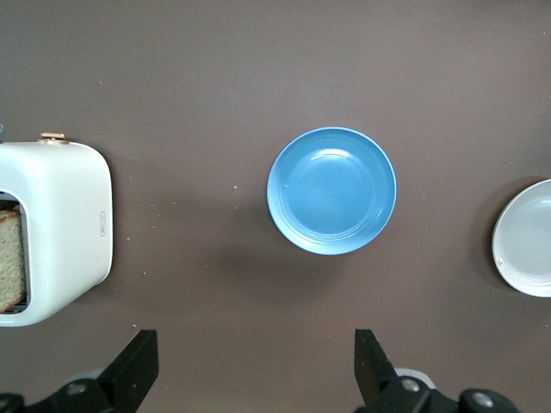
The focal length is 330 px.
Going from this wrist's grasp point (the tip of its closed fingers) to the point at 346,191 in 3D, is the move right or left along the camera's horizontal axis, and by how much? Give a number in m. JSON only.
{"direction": "right", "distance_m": 0.119}

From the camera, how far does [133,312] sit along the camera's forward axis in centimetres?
57.9

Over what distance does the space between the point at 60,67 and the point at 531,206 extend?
76.9 cm

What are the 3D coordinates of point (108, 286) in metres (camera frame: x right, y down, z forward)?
(-0.293, 0.131, 0.570)

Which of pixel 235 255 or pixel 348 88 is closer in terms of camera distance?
pixel 348 88

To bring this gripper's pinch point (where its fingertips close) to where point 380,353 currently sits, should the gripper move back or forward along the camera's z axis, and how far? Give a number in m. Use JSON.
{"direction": "back", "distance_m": 0.038}

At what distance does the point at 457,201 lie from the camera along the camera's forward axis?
539 millimetres

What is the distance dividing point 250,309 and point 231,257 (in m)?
0.099

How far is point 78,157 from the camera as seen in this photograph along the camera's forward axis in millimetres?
457

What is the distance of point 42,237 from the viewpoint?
1.273 ft

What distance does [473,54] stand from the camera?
0.498m

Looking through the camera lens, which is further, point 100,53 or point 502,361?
point 502,361

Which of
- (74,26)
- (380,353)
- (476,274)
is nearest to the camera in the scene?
(380,353)

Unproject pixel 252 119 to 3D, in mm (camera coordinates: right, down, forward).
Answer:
(-40, -141, 517)

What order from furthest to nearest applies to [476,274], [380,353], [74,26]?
[476,274]
[74,26]
[380,353]

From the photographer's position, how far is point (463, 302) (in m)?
0.572

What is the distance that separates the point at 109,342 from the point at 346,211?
475 mm

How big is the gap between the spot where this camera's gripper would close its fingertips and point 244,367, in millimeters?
490

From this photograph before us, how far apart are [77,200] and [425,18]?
557 millimetres

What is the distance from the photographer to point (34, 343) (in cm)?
59.1

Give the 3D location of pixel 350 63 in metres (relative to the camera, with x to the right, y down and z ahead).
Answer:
(0.109, -0.222, 0.502)

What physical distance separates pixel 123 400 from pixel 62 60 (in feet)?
1.828

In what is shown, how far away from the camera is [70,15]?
491 millimetres

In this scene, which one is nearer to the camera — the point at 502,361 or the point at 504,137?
the point at 504,137

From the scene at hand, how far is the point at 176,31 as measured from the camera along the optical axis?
0.494m

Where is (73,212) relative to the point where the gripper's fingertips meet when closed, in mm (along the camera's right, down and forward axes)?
(-255, -60, 265)

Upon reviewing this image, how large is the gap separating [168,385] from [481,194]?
2.094 feet
